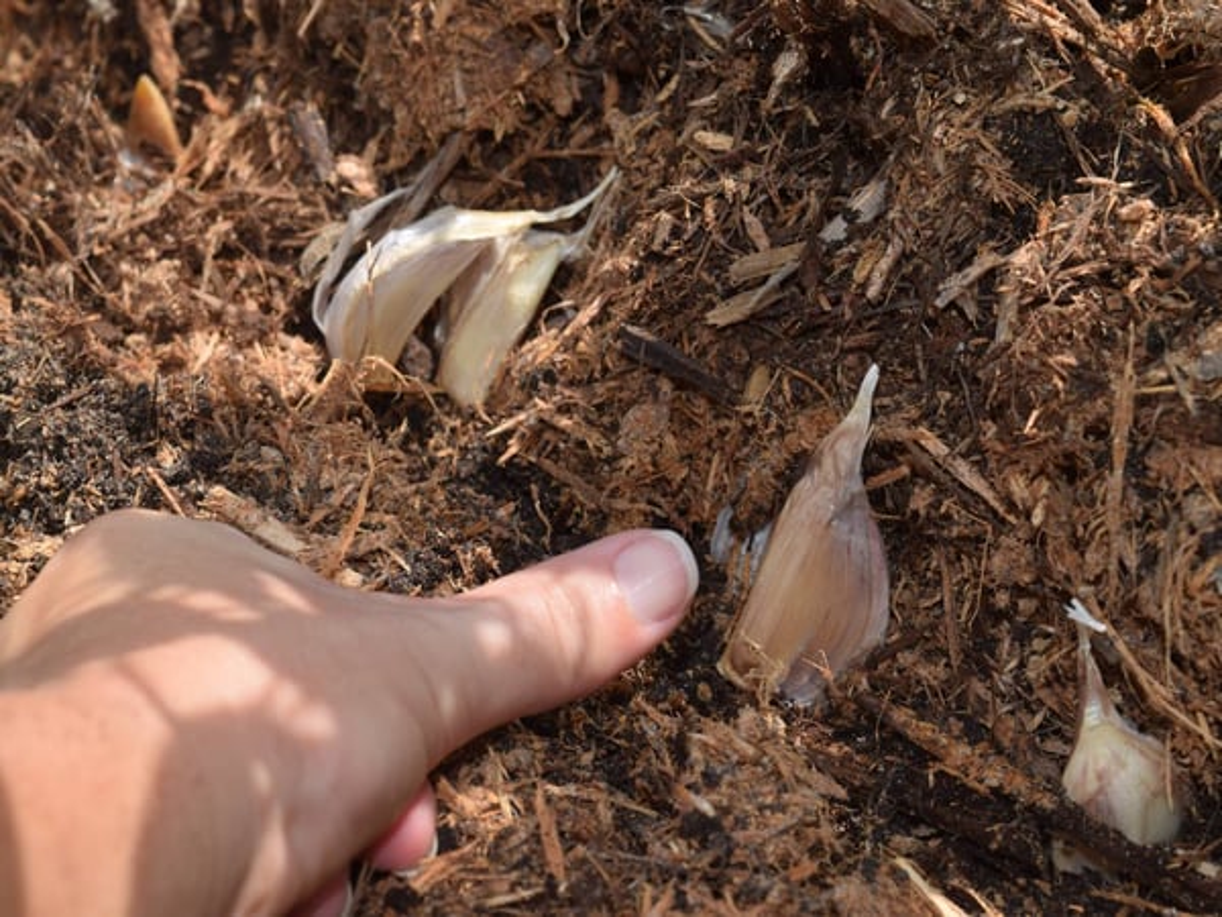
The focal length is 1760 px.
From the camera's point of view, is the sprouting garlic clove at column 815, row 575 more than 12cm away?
Yes
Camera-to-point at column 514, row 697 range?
23.3cm
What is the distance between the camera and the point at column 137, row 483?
26.1cm
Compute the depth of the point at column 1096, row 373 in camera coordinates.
23.9cm
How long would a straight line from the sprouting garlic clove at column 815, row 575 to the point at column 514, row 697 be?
4.7cm
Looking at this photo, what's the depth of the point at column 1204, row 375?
23.4cm
